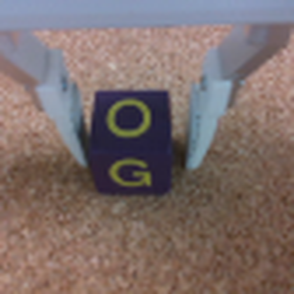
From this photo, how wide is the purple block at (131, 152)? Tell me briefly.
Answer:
I'd estimate 0.034 meters.
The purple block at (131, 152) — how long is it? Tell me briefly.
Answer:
That's around 0.049 meters.
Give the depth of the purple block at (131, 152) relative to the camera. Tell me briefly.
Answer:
The camera is 0.160 meters from the purple block at (131, 152).
